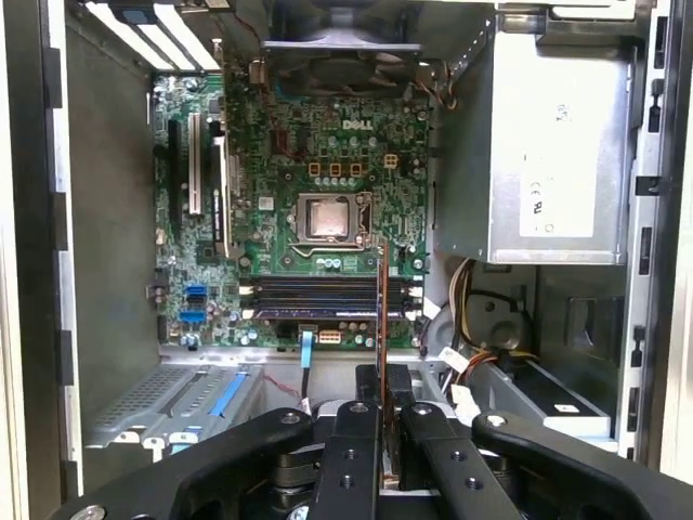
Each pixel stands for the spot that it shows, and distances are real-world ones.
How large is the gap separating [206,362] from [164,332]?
0.048 metres

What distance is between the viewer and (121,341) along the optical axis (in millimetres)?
330

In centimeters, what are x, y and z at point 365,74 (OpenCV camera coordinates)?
(1.2, -12.6, 28.3)

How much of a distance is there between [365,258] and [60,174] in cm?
23.9

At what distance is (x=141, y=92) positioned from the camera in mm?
360

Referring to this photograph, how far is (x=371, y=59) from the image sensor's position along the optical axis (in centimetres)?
25.6

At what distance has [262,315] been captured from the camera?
1.215 ft

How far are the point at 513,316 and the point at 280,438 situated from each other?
34.9 cm

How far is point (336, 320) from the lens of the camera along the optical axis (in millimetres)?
386

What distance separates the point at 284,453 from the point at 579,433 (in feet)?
0.728

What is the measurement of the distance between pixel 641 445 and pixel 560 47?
233mm

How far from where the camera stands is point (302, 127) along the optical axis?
37.4 cm

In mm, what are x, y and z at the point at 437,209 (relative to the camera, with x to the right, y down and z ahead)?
(81, -49, 382)

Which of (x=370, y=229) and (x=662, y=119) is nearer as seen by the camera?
(x=662, y=119)

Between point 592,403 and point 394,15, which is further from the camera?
point 592,403

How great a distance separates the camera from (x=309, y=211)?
0.381 metres

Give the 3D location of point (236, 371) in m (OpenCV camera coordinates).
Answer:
(-0.100, 0.096, 0.387)

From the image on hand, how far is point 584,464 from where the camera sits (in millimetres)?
87

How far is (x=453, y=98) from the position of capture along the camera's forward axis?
1.036 ft

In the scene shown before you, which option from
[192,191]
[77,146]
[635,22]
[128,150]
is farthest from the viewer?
[192,191]

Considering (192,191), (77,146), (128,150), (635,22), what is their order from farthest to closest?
(192,191)
(128,150)
(77,146)
(635,22)

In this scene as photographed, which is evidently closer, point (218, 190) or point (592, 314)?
point (592, 314)

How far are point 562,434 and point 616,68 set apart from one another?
227 millimetres
